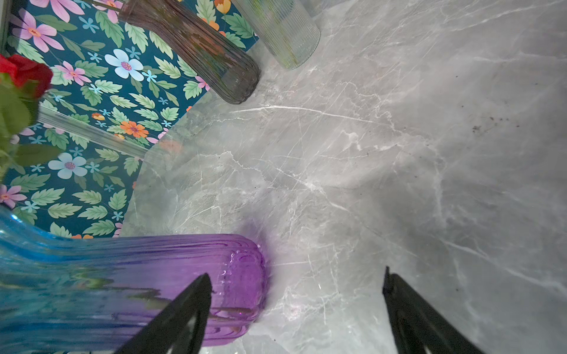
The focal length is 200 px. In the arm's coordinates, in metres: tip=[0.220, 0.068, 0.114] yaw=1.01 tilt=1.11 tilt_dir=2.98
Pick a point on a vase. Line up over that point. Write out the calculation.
Vase: at (154, 266)
Spot straight below the gripper: (373, 285)
Error right in the picture ≈ -0.142 m
Error up in the picture ≈ 0.014 m
Picture right, in the arm's axes = (cos(yaw), sin(yaw)) = (cos(1.01), sin(1.01)) = (0.532, 0.847)
Picture up, in the arm's axes = (-sin(yaw), cos(yaw)) = (-0.847, 0.532)
Move = error right · picture right + error up · picture up = -0.142 · (0.532, 0.847) + 0.014 · (-0.847, 0.532) = (-0.087, -0.113) m
Target = tip + move = (0.220, 0.068) + (-0.087, -0.113) = (0.133, -0.045) m
Distance to move = √((-0.087)² + (-0.113)²) = 0.143 m
Already lined up (within 0.02 m)? 0.143 ≥ 0.02, so no
